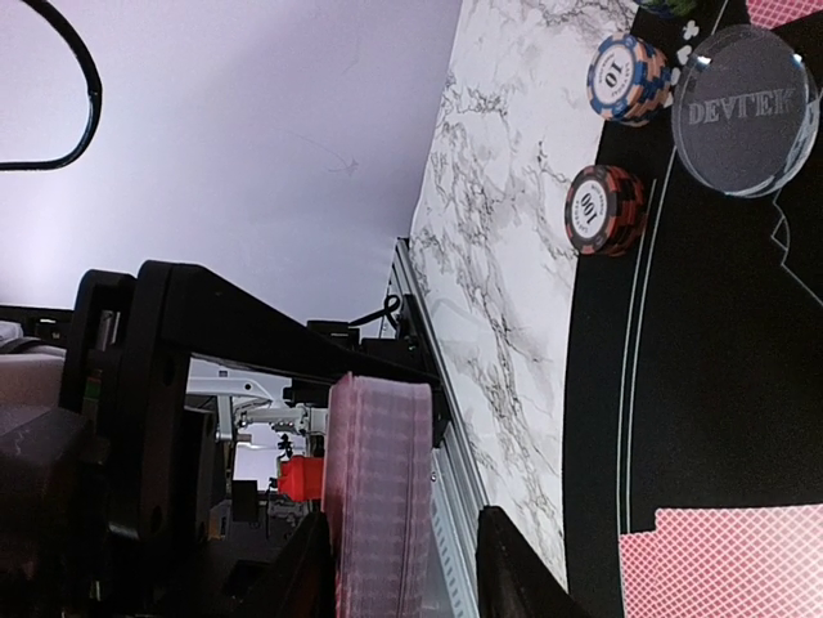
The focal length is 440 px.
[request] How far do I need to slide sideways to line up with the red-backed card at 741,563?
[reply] 11.1 centimetres to the right
